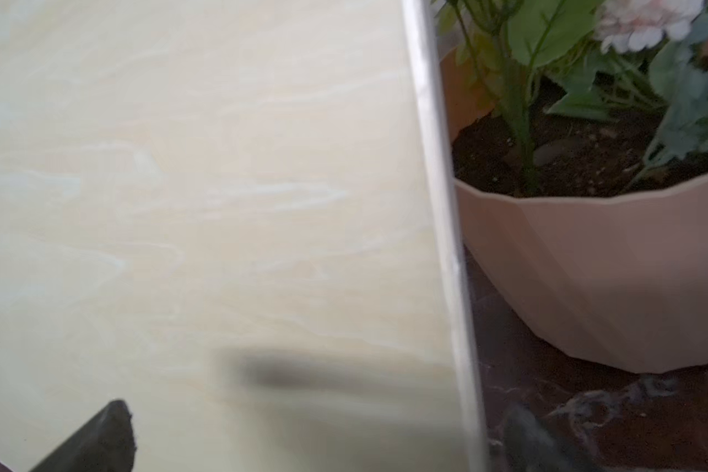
- gripper tip distance to the board @ [170, 158]: 8cm
